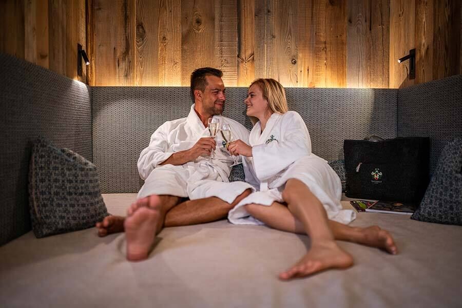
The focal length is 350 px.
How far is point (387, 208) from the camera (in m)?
1.936
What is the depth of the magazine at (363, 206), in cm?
200.2
